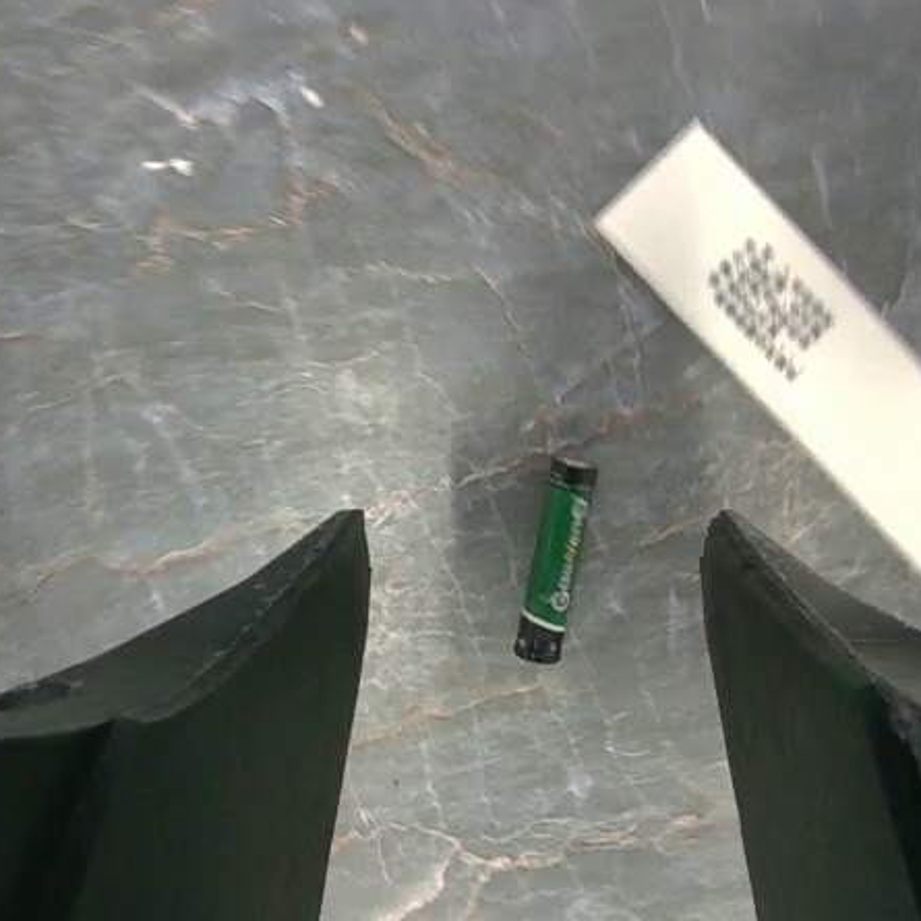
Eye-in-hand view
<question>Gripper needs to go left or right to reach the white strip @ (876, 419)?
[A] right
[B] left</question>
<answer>[A] right</answer>
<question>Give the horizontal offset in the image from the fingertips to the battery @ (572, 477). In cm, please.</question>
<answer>Right 0.7 cm</answer>
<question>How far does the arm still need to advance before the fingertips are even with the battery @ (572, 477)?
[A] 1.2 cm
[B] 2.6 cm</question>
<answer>[B] 2.6 cm</answer>
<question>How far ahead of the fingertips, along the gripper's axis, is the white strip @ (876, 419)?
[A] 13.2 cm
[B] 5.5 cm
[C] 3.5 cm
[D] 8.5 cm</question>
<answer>[C] 3.5 cm</answer>
